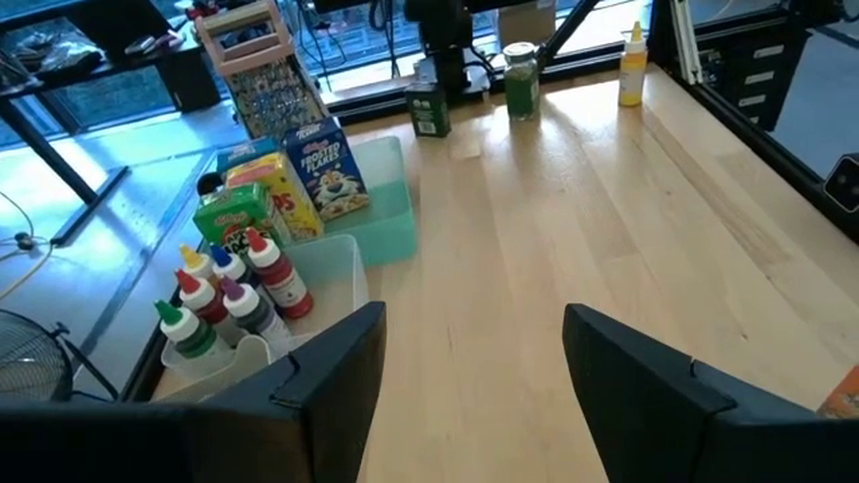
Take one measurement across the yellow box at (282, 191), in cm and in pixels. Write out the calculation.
Real span ≈ 11.9 cm
Edges: (244, 162), (322, 223)
Apparent span = √((322 - 244)² + (223 - 162)²) = 99 px
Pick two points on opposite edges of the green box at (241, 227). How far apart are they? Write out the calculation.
Real span ≈ 6.9 cm
Edges: (231, 188), (247, 250)
Apparent span = √((247 - 231)² + (250 - 188)²) = 64 px
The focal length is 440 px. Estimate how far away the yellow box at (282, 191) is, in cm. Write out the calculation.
Distance = focal length · real span / apparent span = 440 · 11.9 / 99 = 52.9 cm
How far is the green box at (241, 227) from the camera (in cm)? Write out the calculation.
Distance = focal length · real span / apparent span = 440 · 6.9 / 64 = 47.4 cm
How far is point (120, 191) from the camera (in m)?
2.668
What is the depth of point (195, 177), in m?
2.588
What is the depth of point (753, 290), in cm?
39.3
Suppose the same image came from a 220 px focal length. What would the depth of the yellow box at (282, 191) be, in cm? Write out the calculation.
Distance = focal length · real span / apparent span = 220 · 11.9 / 99 = 26.4 cm
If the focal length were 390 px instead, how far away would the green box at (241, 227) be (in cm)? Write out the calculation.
Distance = focal length · real span / apparent span = 390 · 6.9 / 64 = 42.0 cm
